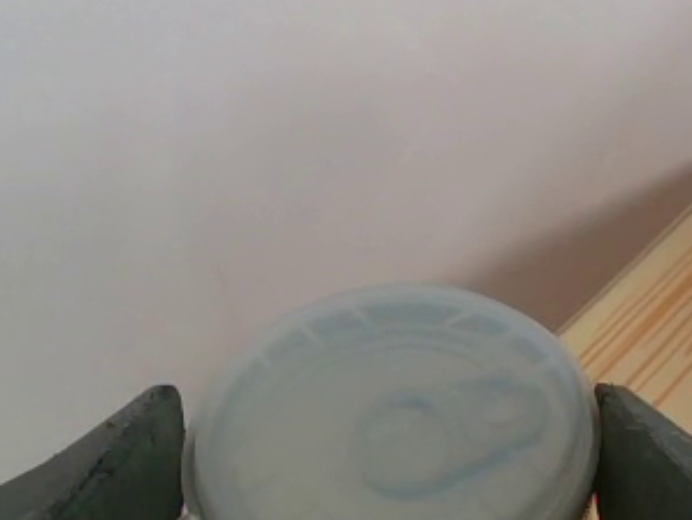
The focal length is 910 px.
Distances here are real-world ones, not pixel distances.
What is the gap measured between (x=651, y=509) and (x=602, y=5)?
35.2cm

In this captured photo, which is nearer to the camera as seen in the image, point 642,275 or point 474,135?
point 642,275

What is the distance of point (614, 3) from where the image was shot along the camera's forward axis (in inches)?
16.36

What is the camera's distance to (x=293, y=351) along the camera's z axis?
0.525 ft

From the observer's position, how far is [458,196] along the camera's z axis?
47.1 cm

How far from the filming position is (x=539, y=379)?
148 mm

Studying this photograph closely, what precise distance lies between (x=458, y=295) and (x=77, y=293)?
0.345 meters

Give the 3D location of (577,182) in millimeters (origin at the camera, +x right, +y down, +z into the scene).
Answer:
(123, -41, 477)

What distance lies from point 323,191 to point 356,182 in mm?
17

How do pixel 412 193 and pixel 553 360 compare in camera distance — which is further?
pixel 412 193

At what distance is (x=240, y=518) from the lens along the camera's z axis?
0.136 m

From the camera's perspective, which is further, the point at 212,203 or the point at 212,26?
the point at 212,203

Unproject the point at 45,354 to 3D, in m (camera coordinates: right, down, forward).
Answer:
(-0.161, 0.051, 0.493)

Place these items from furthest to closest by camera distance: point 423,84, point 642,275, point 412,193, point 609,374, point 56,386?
point 56,386 > point 412,193 > point 423,84 > point 642,275 > point 609,374

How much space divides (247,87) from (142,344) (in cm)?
16.5

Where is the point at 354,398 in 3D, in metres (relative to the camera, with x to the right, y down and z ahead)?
(0.001, 0.023, 0.151)

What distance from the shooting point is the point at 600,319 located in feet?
1.214

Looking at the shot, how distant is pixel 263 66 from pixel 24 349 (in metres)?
0.205

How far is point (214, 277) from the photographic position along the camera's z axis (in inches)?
18.85

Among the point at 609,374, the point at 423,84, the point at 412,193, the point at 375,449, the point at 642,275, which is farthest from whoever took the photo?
the point at 412,193

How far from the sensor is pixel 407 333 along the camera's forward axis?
6.30 inches

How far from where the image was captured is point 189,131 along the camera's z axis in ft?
1.390

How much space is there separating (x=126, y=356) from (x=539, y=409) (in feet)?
1.284
